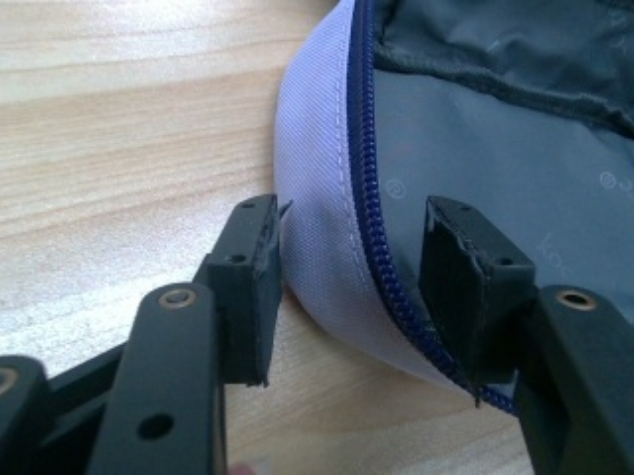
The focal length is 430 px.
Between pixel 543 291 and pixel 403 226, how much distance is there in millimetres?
43

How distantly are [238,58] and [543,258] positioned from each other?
0.115m

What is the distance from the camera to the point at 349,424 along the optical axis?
107 mm

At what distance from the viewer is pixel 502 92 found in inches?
6.15

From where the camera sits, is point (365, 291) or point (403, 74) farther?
point (403, 74)

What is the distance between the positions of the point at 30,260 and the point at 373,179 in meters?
0.080

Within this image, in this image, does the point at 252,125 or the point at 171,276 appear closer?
the point at 171,276

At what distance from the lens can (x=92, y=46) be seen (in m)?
0.123

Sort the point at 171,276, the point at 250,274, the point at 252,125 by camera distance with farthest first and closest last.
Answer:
1. the point at 252,125
2. the point at 171,276
3. the point at 250,274

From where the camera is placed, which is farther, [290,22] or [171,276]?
[290,22]

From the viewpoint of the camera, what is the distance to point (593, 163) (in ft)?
0.524

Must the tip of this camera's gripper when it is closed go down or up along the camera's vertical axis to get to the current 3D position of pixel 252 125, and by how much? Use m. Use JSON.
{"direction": "up", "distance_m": 0.036}

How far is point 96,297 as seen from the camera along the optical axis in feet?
0.328

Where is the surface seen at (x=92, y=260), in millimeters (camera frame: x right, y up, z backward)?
(-53, -5, -103)

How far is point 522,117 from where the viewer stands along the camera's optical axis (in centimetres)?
15.6

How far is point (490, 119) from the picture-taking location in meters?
0.148

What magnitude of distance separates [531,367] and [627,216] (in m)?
0.121

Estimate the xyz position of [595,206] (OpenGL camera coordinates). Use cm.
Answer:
(10.0, 1.1, -15.1)

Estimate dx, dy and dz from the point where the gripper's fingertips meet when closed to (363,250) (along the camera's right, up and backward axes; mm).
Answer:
(-3, 0, 30)

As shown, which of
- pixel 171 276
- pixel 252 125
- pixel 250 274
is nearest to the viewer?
pixel 250 274

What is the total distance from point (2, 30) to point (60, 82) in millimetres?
21

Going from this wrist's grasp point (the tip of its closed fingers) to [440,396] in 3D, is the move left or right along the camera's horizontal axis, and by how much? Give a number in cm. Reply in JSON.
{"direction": "right", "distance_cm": 2.2}

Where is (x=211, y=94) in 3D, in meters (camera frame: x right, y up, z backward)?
(-0.032, 0.043, -0.129)

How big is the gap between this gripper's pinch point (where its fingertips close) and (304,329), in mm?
27

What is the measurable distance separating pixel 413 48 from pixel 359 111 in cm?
7.6

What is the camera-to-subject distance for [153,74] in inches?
4.93

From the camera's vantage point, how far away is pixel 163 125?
0.120 m
